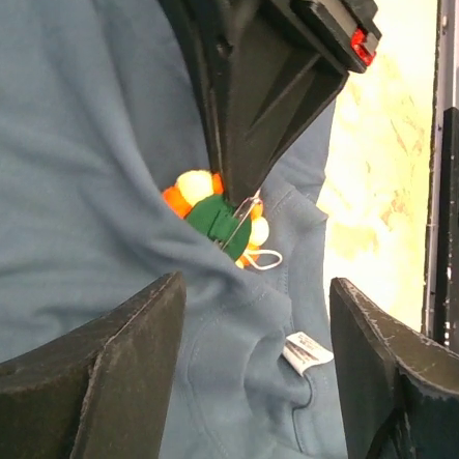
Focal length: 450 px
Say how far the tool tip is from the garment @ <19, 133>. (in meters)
approx. 0.136 meters
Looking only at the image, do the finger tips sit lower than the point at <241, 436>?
no
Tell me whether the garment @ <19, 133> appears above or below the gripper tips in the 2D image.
above
